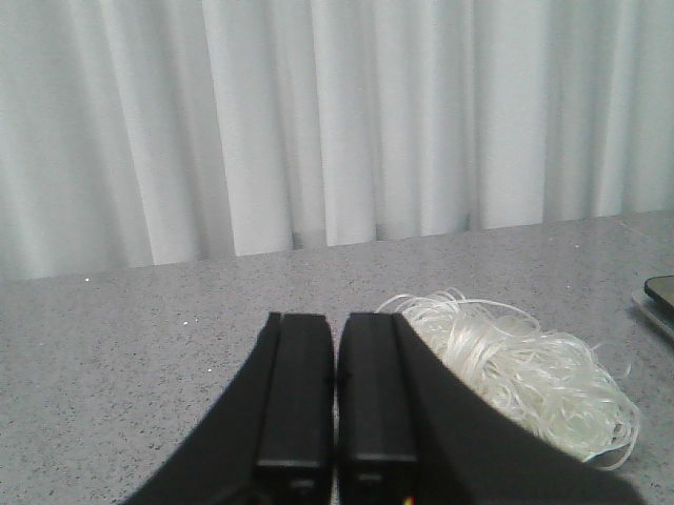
the spot at (187, 450) or the spot at (436, 68) farther away = spot at (436, 68)
closer: the spot at (357, 449) or the spot at (23, 412) = spot at (357, 449)
camera-to-spot at (579, 305) distance (inches) = 20.6
